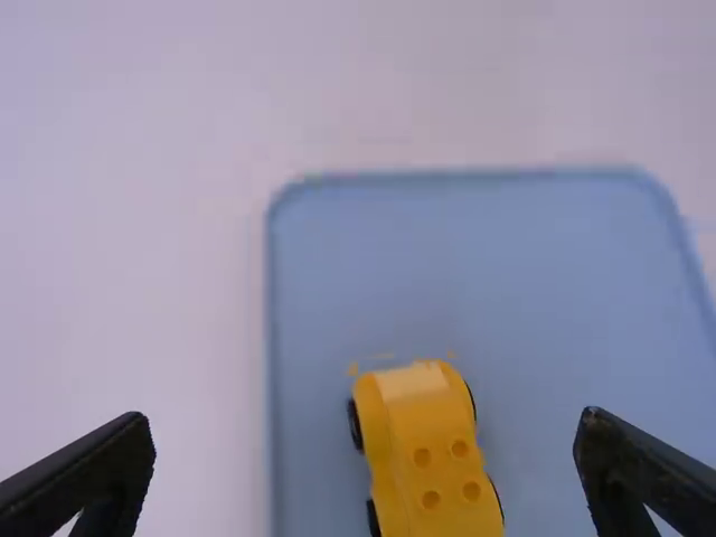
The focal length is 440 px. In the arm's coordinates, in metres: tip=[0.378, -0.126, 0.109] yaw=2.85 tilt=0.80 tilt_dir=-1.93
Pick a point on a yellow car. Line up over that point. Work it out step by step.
Yellow car: pixel (411, 414)
Going straight down, the gripper lands at: (344, 433)
Offset right in the picture ≈ 0.025 m
Offset up in the picture ≈ 0.007 m
Picture right, in the arm's axes = (cos(yaw), sin(yaw)) = (cos(2.85), sin(2.85)) = (-0.958, 0.287)
Picture up, in the arm's axes = (-sin(yaw), cos(yaw)) = (-0.287, -0.958)
Move = offset right × picture right + offset up × picture up = 0.025 × (-0.958, 0.287) + 0.007 × (-0.287, -0.958) = (-0.026, 0.000) m
New position = tip + move = (0.378, -0.126) + (-0.026, 0.000) = (0.352, -0.126) m
Length of the move = √((-0.026)² + 0.000²) = 0.026 m
Lined up before moving (within 0.02 m)? 0.026 ≥ 0.02, so no
